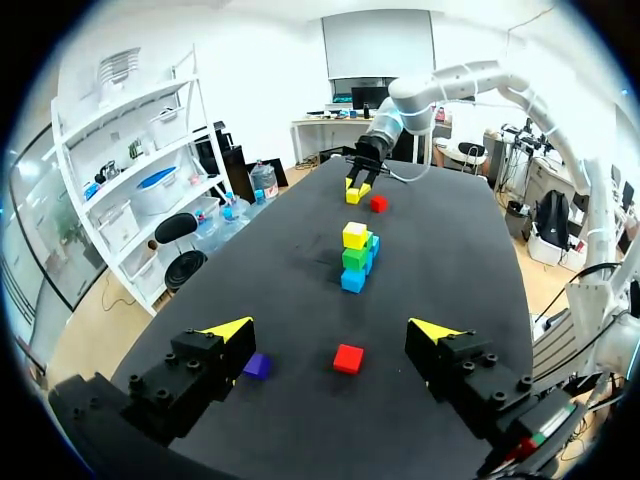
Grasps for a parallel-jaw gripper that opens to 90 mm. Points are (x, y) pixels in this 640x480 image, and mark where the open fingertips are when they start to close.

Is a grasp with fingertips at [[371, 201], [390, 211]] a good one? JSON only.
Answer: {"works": true}

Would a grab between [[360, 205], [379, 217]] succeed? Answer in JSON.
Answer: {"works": false, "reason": "misses"}

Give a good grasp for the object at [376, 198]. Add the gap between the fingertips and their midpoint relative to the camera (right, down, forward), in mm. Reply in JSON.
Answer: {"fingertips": [[366, 206], [390, 207]], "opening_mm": 61, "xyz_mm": [125, -96, 526]}

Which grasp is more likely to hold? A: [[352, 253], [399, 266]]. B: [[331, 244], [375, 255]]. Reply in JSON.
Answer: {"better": "B", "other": "slips"}

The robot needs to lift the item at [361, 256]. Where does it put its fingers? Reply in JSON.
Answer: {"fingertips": [[331, 248], [380, 235]]}

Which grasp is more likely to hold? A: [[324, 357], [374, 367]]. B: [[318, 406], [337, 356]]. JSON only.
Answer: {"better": "A", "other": "finger_hits_object"}

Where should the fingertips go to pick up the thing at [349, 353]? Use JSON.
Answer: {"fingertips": [[330, 357], [368, 367]]}

